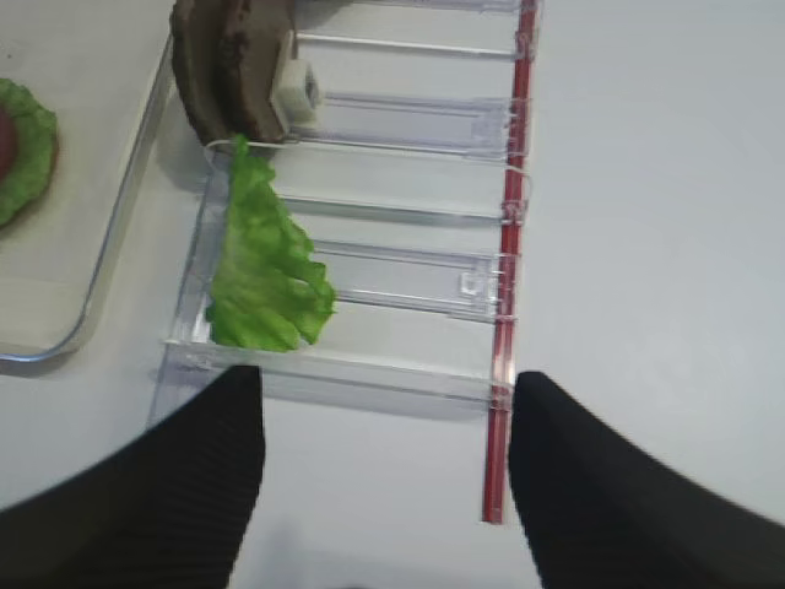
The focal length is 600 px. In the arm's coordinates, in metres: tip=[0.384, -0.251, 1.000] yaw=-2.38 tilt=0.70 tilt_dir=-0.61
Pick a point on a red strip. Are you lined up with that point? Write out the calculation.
Red strip: pixel (513, 187)
Where the gripper would land if lowered straight down: (451, 440)
Gap right in the image ≈ 0.040 m
Gap up in the image ≈ 0.145 m
Image right, in the arm's axes = (cos(yaw), sin(yaw)) = (cos(-2.38), sin(-2.38)) = (-0.724, -0.690)
Image up, in the arm's axes = (-sin(yaw), cos(yaw)) = (0.690, -0.724)
Move = gap right * image right + gap up * image up = 0.040 * (-0.724, -0.690) + 0.145 * (0.690, -0.724) = (0.071, -0.133) m
Goal = tip + move = (0.384, -0.251) + (0.071, -0.133) = (0.455, -0.384) m
Length of the move = sqrt(0.071^2 + (-0.133)^2) = 0.151 m
Lined up (within 0.02 m)? 0.151 >= 0.02, so no
